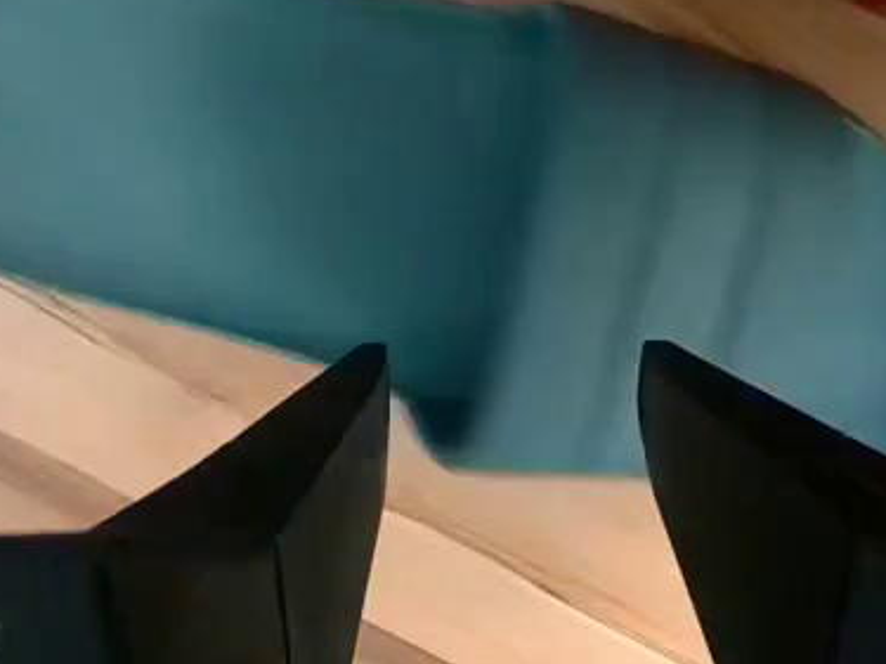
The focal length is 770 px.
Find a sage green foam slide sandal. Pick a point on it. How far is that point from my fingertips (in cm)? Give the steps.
Where the fingertips would meet: pixel (525, 374), depth: about 10.9 cm
Sage green foam slide sandal: pixel (438, 220), depth: about 19.9 cm
Ahead = object depth - fingertip depth = 19.9 - 10.9 = 9.0 cm
Right of the fingertips: about -1.4 cm
Down from the fingertips: about -2.4 cm
Total distance = sqrt(ahead^2 + right^2 + down^2) = sqrt(9.0^2 + (-1.4)^2 + (-2.4)^2) = 9.4 cm
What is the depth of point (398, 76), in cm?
19.3
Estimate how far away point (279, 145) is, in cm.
19.6
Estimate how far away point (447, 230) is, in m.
0.199
